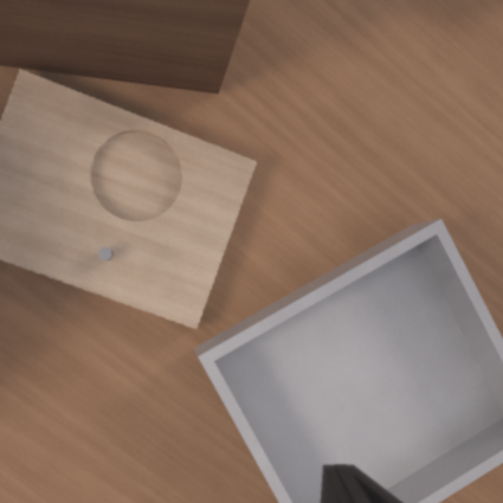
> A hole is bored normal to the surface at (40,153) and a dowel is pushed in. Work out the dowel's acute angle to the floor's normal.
about 0 deg
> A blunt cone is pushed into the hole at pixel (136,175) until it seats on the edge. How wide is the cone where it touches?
about 1.7 in
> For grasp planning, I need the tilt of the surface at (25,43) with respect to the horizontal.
about 90 deg
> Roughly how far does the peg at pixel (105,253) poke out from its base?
about 0.3 in
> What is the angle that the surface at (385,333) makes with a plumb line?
about 90 deg
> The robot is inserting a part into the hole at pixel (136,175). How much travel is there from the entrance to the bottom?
about 0.2 in
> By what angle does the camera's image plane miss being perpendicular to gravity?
about 11 deg
